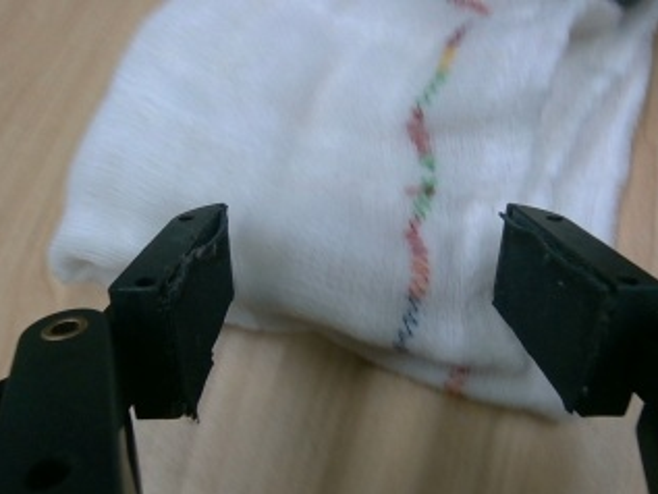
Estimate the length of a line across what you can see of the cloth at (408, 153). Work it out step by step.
Physical span ≈ 15.3 cm
Edges: (118, 69), (614, 213)
Apparent span = √((614 - 118)² + (213 - 69)²) = 516 px
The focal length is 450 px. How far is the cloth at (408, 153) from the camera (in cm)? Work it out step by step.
Distance = focal length × physical span / apparent span = 450 × 15.3 / 516 = 13.3 cm
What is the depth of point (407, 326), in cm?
11.1
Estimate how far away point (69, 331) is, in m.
0.069
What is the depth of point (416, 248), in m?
0.112
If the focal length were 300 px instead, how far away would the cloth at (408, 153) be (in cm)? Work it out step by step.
Distance = focal length × physical span / apparent span = 300 × 15.3 / 516 = 8.9 cm
